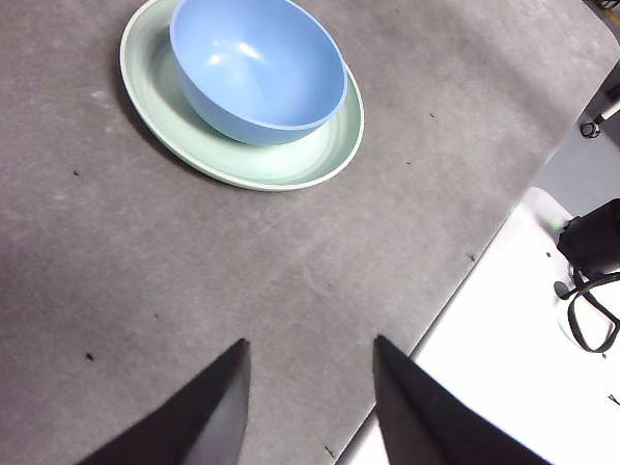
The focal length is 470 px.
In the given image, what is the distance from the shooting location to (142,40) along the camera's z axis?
14.29 inches

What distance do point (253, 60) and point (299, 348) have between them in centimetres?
25.0

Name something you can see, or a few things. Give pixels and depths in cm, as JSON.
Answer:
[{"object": "bowl", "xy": [254, 62], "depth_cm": 41.4}]

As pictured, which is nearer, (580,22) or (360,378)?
(360,378)

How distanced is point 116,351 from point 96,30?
0.826ft

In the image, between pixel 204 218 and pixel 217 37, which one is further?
pixel 217 37

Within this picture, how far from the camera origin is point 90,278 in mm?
291

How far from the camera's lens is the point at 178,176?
0.35 metres

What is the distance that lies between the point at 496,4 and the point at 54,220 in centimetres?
63.1

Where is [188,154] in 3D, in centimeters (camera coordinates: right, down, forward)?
(-8.6, -5.6, 33.6)

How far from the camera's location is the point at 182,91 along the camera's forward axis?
338 millimetres

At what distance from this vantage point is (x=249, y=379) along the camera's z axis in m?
0.12

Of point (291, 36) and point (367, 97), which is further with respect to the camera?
point (367, 97)

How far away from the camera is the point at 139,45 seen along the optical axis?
1.178ft

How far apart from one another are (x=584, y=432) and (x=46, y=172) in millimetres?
463

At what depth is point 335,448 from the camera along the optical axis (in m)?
0.31

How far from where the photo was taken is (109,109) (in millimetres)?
347

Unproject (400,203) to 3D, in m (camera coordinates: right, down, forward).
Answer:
(0.082, -0.026, 0.425)
